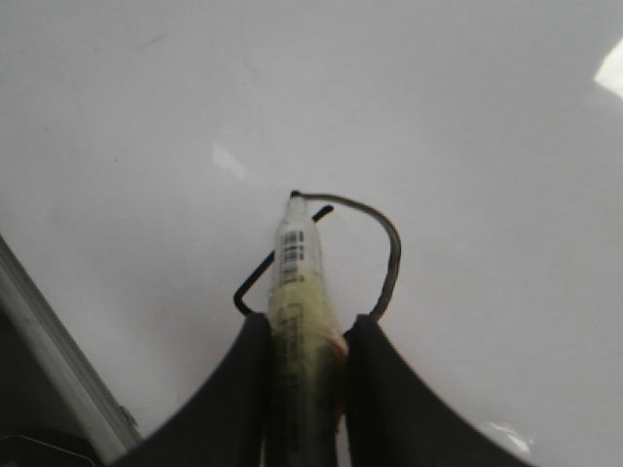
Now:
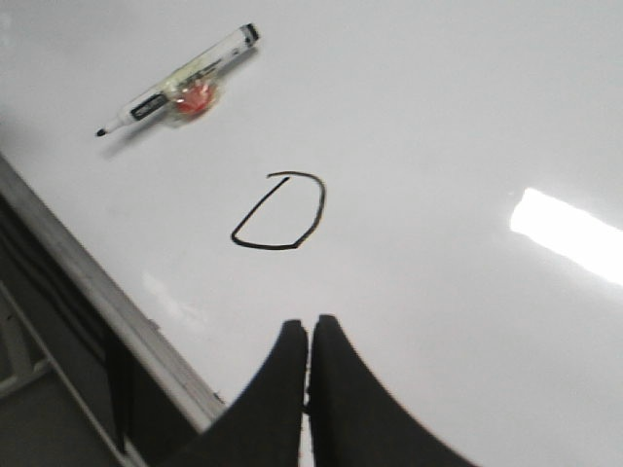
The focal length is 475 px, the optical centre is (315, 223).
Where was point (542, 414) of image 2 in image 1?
out of view
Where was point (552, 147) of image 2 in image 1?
out of view
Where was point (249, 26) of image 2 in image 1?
out of view
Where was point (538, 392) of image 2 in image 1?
out of view
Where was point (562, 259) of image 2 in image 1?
out of view
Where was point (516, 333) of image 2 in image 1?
out of view
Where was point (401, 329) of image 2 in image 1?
out of view
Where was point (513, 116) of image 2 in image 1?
out of view
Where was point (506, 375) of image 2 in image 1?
out of view
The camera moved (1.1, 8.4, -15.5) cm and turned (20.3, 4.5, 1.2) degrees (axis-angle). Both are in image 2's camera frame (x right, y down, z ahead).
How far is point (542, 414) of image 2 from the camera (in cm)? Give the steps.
In image 1: out of view, so can't triangulate
Depth by eye ~ 23.6 cm
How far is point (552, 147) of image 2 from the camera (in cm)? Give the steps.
In image 1: out of view, so can't triangulate
Depth by eye ~ 28.6 cm
